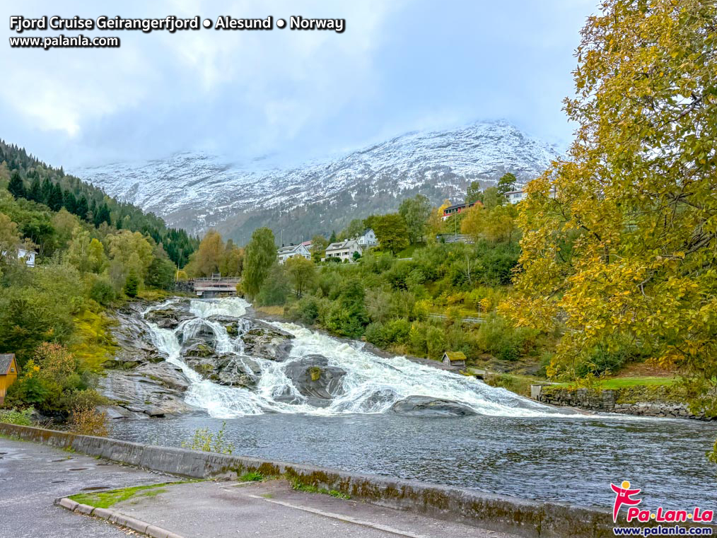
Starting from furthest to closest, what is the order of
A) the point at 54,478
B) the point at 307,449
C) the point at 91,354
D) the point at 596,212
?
the point at 91,354 → the point at 307,449 → the point at 54,478 → the point at 596,212

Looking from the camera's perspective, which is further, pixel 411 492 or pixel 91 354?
pixel 91 354

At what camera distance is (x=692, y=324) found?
5609mm

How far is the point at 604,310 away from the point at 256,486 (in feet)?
23.5

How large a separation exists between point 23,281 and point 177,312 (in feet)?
54.0

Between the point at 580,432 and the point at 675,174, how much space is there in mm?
22960

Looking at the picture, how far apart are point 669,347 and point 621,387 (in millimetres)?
37806

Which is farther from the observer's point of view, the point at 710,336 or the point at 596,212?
the point at 596,212

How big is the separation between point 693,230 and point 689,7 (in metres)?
2.61

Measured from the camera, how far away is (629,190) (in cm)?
686

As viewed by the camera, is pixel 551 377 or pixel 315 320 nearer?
pixel 551 377

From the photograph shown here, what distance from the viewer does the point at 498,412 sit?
34772mm

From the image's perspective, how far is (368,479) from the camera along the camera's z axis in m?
8.78

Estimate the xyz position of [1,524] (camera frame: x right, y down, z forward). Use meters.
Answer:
(-5.11, 3.65, 7.46)

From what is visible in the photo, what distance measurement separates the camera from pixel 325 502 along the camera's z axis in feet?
28.0

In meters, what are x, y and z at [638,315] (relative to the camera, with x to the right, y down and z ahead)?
(3.15, 0.53, 5.88)

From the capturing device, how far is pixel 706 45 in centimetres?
609

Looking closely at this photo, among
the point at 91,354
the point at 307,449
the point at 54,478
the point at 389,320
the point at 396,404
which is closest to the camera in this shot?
the point at 54,478

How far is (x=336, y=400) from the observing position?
38006 millimetres

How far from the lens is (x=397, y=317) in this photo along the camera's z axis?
63.6m

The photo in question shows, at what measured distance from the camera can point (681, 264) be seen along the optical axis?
674 cm

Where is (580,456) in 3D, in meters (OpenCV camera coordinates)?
(8.47, 7.16, 19.90)

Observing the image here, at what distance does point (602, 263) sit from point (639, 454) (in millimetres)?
17235
